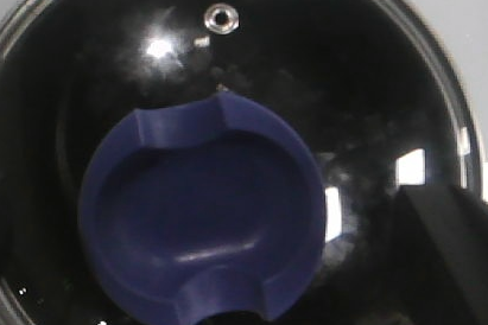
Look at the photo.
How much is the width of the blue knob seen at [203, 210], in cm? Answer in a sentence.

The width of the blue knob seen at [203, 210] is 6.1 cm.

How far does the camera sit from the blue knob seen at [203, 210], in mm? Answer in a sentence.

From the lens, the blue knob seen at [203, 210] is about 148 mm away.

